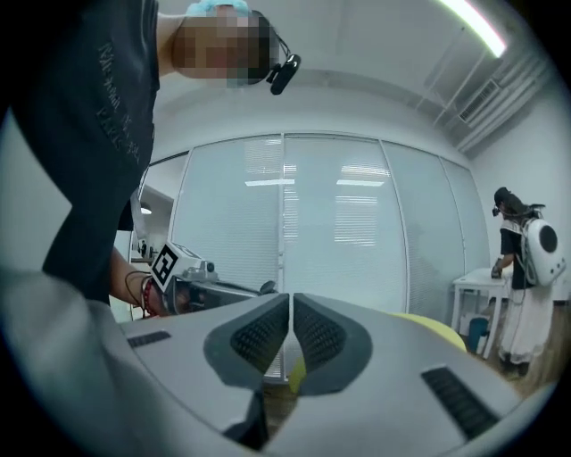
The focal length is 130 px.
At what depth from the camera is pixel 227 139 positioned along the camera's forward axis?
132.1cm

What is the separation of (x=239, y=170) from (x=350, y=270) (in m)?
1.323

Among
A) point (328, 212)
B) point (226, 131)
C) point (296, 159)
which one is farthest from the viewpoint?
point (226, 131)

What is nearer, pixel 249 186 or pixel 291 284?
pixel 291 284

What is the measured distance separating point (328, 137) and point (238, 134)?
3.385 feet

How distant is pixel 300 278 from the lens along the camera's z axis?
37.88 inches

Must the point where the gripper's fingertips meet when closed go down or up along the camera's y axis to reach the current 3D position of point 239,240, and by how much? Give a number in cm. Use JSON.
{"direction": "down", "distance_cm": 6.2}

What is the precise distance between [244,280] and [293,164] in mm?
1093

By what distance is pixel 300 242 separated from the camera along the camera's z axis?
103.0 centimetres

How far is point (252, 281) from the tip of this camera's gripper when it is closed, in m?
0.958

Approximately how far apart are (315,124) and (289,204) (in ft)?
3.550

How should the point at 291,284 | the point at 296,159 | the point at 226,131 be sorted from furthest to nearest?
the point at 226,131 > the point at 296,159 > the point at 291,284

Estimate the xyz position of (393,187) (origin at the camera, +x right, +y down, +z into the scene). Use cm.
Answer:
(104.7, -38.7, 112.8)

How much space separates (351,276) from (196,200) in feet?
5.077

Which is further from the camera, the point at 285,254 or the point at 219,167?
the point at 219,167

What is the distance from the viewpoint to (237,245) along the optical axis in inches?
40.50

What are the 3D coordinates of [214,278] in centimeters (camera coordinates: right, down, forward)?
(-14.6, 10.3, 23.4)

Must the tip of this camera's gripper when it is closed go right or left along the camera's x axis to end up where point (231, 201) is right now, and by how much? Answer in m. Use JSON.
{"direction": "left", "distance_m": 0.503}

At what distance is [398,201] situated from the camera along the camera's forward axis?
108.8 centimetres

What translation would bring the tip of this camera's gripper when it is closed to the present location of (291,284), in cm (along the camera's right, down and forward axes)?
(2.5, 37.9, 84.6)

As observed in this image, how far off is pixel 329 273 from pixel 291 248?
13.86 inches

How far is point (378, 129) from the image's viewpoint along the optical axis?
4.325 ft

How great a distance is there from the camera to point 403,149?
1.266 metres

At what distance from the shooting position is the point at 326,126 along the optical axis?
132.6 centimetres

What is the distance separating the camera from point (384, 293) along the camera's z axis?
91.8 cm

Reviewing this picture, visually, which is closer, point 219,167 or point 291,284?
point 291,284

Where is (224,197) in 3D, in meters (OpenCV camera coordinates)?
(-0.588, -0.261, 1.141)
